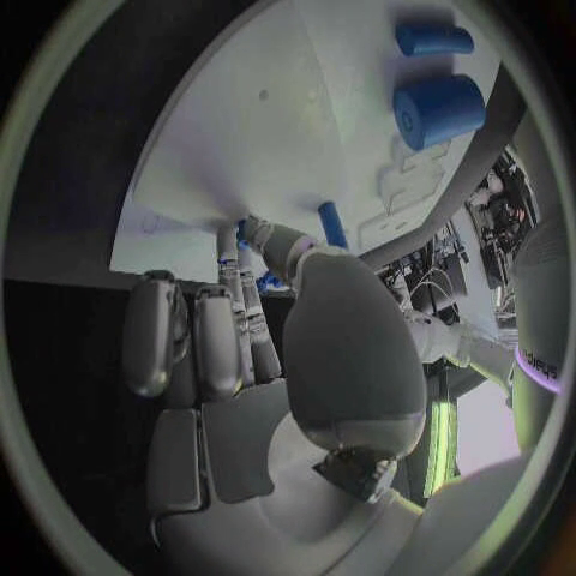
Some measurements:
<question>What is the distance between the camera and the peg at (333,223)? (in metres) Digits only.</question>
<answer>0.127</answer>
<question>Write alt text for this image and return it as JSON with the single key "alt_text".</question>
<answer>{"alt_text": "Fisheye view of a grey robot hand working at a white table with blue cylinders"}</answer>
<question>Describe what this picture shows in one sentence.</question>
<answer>A fisheye wrist-camera view shows a grey robotic hand reaching over a white table with several blue cylinders and some clear pieces on it, with cables and equipment in the background.</answer>
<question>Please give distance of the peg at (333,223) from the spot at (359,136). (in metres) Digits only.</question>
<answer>0.059</answer>
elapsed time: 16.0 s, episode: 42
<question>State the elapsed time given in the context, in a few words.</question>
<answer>16.0 s</answer>
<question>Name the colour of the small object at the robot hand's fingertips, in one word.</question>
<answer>Blue</answer>
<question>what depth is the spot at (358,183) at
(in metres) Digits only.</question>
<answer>0.128</answer>
